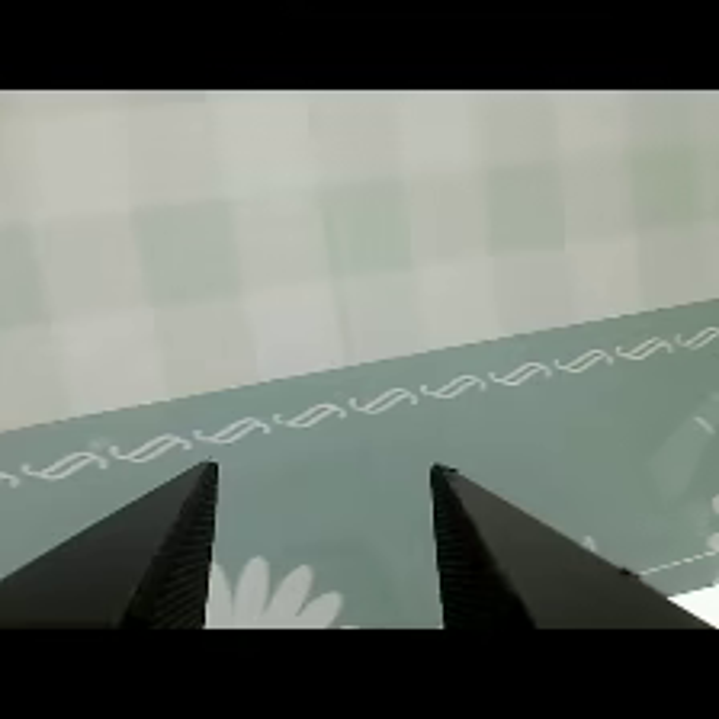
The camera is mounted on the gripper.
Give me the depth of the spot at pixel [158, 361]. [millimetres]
317 millimetres
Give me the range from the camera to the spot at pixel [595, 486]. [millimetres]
383 millimetres
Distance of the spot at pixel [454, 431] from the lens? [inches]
14.1 inches
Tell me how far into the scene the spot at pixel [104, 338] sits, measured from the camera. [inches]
12.2 inches
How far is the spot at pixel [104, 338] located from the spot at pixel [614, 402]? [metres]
0.244 metres
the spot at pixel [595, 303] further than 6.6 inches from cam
Yes
